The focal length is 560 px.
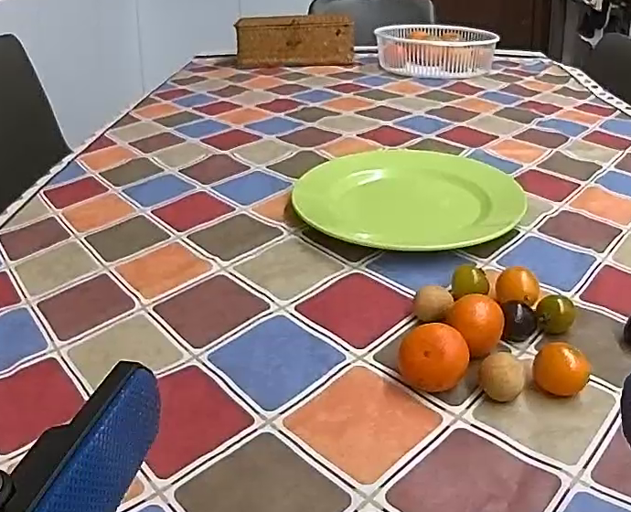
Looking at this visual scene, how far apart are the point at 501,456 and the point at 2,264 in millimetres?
450

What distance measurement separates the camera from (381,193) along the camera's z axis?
21.82 inches

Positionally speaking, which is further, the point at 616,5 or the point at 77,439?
the point at 616,5

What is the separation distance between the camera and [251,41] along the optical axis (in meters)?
1.13

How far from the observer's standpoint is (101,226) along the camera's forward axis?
20.93 inches

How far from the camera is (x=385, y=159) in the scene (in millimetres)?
602

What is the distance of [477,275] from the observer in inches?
15.30

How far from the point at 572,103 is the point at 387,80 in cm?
34.5

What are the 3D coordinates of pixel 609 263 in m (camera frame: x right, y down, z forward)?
(0.247, 0.010, 0.430)

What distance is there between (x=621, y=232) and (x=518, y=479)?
313 mm

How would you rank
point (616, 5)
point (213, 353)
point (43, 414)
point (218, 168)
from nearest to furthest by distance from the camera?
point (43, 414) → point (213, 353) → point (218, 168) → point (616, 5)

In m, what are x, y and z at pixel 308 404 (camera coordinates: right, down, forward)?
(-0.005, 0.086, 0.321)

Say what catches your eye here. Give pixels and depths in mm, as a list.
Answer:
- empty green plate [409,197]: 548 mm
- white basket [436,48]: 1021 mm
- wicker box [294,41]: 1131 mm

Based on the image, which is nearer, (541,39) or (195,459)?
(195,459)

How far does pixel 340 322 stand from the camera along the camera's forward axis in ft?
1.27

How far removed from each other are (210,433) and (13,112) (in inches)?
43.59

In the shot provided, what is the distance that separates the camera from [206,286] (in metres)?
0.43

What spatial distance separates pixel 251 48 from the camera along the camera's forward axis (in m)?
1.14
